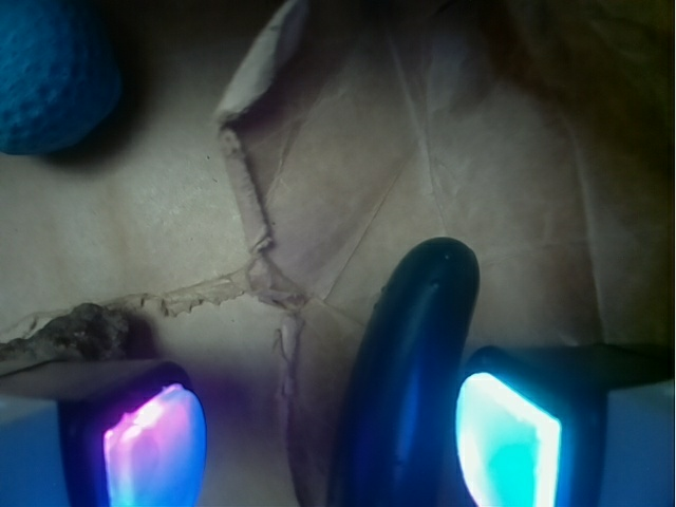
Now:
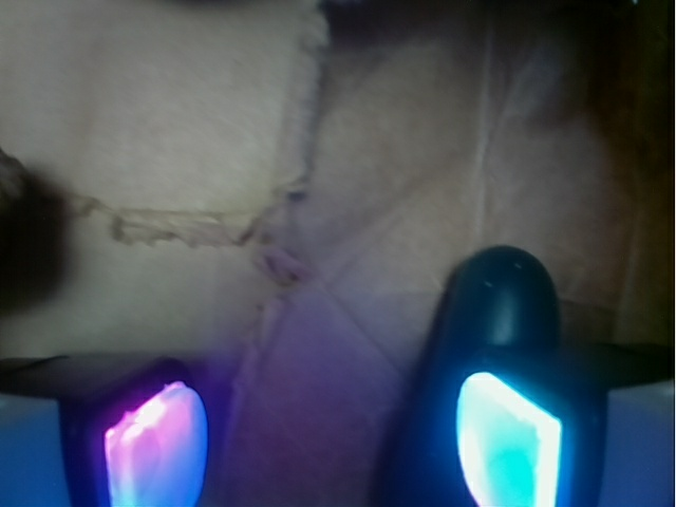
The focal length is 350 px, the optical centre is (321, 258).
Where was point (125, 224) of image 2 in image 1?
[168, 303]
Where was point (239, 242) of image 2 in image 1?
[248, 290]
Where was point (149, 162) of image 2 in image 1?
[171, 254]
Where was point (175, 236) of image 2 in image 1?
[204, 300]
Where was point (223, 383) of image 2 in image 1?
[271, 399]
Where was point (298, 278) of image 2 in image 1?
[298, 302]
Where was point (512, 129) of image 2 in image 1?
[441, 120]
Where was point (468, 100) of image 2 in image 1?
[393, 114]
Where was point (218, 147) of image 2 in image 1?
[213, 227]
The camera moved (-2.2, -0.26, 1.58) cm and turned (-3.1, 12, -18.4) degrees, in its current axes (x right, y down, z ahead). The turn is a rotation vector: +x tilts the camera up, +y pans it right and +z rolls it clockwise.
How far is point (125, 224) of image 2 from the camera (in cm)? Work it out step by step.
In image 1: (168, 303)
Lens distortion: small
Corrected for the turn = (168, 303) rotated by (3.1, -12, 18.4) degrees = (67, 219)
Parallax in x = 67 - 125 = -58 px
Pixels from centre = 67 - 321 = -254 px
Depth = (focal length · move right - pixels from centre · move ahead) / parallax = (350 · (-2.2) - (-254) · 1.58) / (-58) = (-770 - (-401.32)) / (-58) = -368.68 / (-58) = 6.4 cm
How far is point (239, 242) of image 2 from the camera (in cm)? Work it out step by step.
In image 1: (248, 290)
Lens distortion: small
Corrected for the turn = (248, 290) rotated by (3.1, -12, 18.4) degrees = (164, 234)
Parallax in x = 164 - 239 = -75 px
Pixels from centre = 164 - 321 = -157 px
Depth = (focal length · move right - pixels from centre · move ahead) / parallax = (350 · (-2.2) - (-157) · 1.58) / (-75) = (-770 - (-248.06)) / (-75) = -521.94 / (-75) = 7.0 cm
